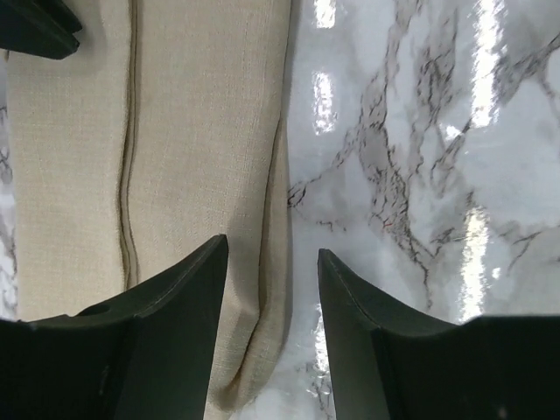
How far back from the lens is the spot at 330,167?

about 16.1 cm

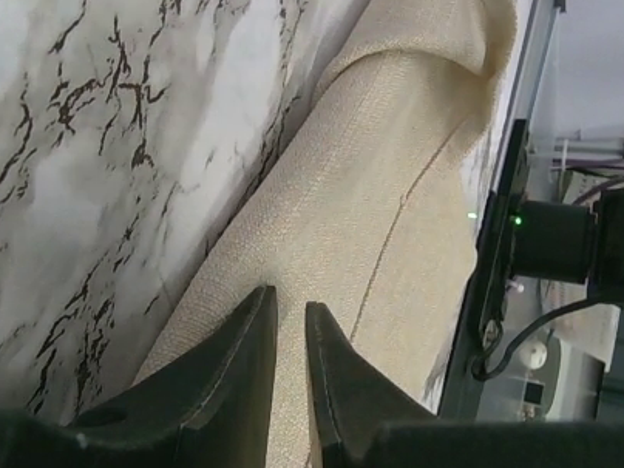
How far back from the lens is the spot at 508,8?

about 21.0 cm

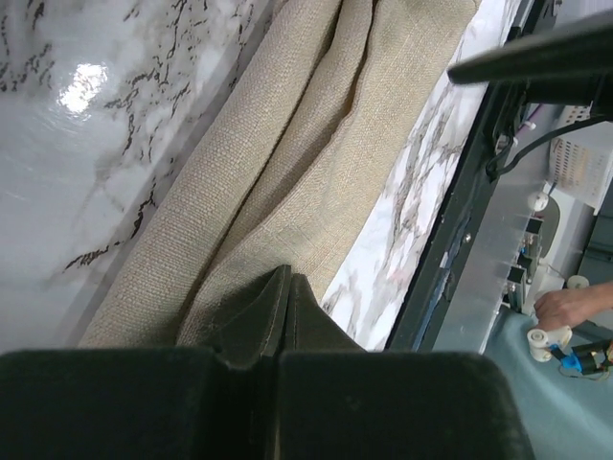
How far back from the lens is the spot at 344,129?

about 13.4 cm

